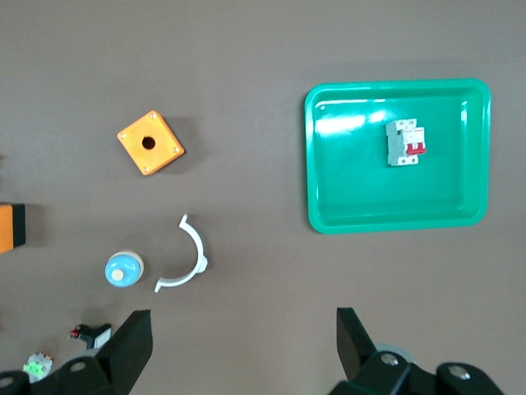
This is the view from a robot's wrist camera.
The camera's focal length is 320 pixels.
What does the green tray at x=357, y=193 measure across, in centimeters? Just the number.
33.1
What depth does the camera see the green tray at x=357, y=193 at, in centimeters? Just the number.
59.6
